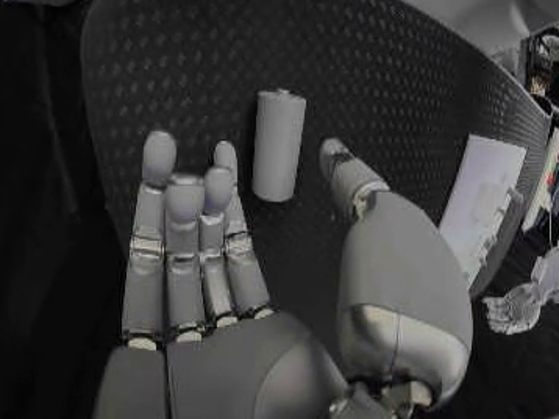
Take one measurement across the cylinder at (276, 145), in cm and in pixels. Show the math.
Physical size ≈ 2.9 cm
Endpoints: (254, 144), (298, 147)
Size in pixels = √((298 - 254)² + (147 - 144)²) = 44 px
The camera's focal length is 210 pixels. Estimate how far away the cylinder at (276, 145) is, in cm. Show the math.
Distance from the camera = focal length × physical size / size in pixels = 210 × 2.9 / 44 = 13.8 cm
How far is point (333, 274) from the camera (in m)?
0.243
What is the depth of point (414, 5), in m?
0.138
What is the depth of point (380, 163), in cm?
19.4
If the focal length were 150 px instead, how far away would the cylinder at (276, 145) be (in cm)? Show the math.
Distance from the camera = focal length × physical size / size in pixels = 150 × 2.9 / 44 = 9.9 cm
